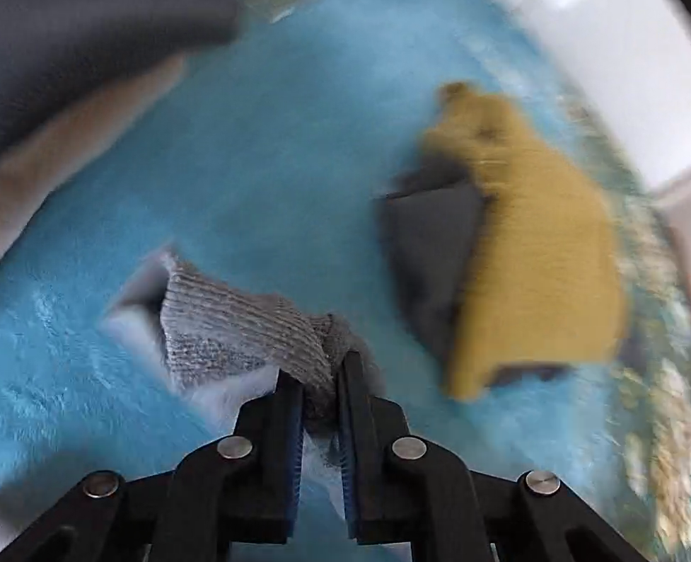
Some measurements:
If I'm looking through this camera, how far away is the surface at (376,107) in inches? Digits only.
15.7
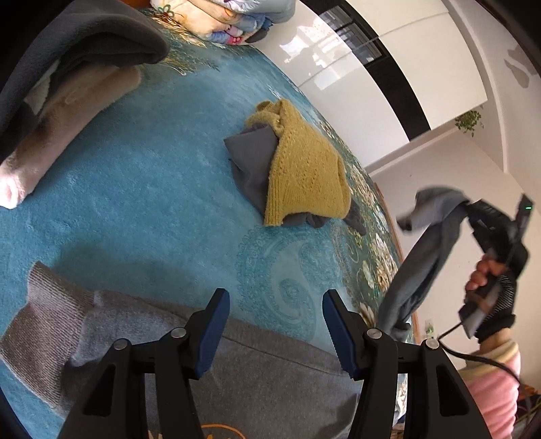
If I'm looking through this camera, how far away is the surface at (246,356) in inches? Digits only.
7.6
